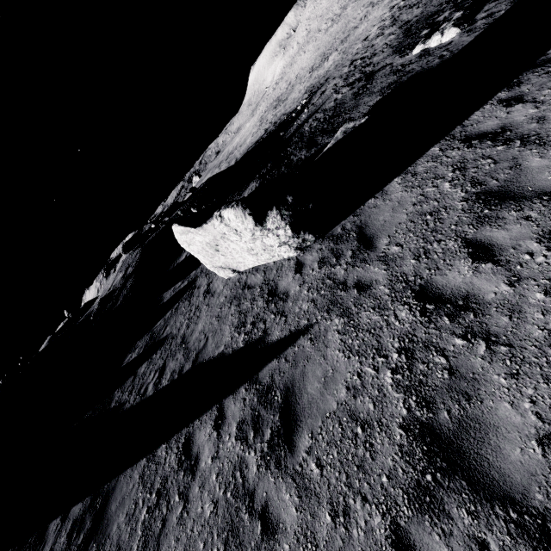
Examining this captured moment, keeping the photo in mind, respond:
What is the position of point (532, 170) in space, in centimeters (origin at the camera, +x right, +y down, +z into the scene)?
(420, -171, 451)

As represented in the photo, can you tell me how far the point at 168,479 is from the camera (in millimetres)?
5879

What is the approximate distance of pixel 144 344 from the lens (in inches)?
467

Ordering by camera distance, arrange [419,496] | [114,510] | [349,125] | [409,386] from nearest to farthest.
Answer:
[419,496] < [409,386] < [114,510] < [349,125]

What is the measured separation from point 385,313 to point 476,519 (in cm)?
271

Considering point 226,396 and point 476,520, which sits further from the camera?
point 226,396

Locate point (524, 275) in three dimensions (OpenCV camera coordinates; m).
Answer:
(3.31, -0.01, 3.66)

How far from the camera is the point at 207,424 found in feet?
20.0

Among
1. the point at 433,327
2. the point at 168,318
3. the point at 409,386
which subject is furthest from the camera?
the point at 168,318

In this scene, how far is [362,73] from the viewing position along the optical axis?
55.8 ft

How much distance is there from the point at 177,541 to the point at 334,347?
14.2ft

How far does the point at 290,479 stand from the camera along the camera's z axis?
4098 mm

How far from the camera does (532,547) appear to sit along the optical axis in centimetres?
235

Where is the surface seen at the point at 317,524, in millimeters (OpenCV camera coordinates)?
(533, 3182, 3518)

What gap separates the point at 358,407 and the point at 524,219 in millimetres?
3731

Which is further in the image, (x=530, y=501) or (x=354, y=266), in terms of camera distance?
(x=354, y=266)

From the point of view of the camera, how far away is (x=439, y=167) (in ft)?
20.1

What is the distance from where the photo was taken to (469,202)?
196 inches

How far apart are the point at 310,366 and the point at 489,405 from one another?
2719mm

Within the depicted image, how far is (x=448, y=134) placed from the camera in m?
6.68

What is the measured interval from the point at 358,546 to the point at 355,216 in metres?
6.28

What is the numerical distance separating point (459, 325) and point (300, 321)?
308cm

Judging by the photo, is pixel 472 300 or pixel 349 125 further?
pixel 349 125
